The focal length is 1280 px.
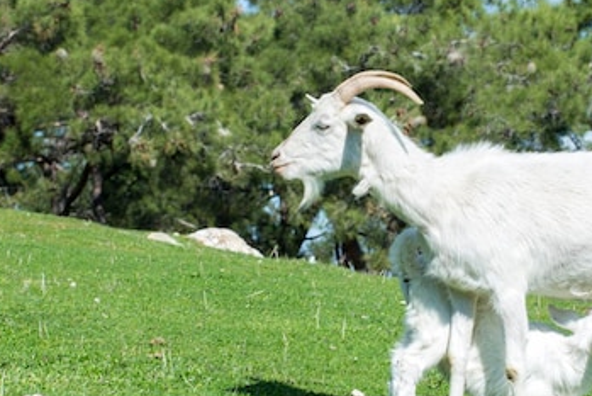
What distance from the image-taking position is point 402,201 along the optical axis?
8.99 metres

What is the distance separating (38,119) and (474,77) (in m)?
10.9

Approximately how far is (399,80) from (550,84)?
23459 mm

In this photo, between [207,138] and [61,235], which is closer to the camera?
[61,235]

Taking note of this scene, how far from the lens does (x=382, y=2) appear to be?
3916cm

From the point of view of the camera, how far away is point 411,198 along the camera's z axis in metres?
8.96

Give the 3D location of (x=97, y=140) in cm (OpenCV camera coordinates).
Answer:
(-478, -139, 3097)

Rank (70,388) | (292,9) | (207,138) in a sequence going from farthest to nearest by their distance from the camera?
(292,9)
(207,138)
(70,388)

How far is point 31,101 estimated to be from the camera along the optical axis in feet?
101

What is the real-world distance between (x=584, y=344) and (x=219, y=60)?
83.8 ft

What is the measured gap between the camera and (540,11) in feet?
118

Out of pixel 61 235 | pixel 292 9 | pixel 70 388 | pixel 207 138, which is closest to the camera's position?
pixel 70 388

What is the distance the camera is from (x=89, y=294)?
13655 mm

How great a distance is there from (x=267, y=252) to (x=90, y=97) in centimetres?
708

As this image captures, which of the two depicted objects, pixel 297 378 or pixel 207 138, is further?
pixel 207 138

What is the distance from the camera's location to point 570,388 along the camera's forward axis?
909 centimetres

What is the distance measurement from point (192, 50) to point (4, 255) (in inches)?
732

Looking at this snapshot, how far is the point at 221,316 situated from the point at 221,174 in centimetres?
1759

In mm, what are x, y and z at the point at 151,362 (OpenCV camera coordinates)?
(-1181, 1349, 10530)

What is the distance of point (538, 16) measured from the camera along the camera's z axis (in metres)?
35.6

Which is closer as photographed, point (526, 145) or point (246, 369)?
point (246, 369)

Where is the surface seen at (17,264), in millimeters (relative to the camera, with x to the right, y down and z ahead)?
(-3334, 793, 15462)

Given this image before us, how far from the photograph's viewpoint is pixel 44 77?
30.8 meters
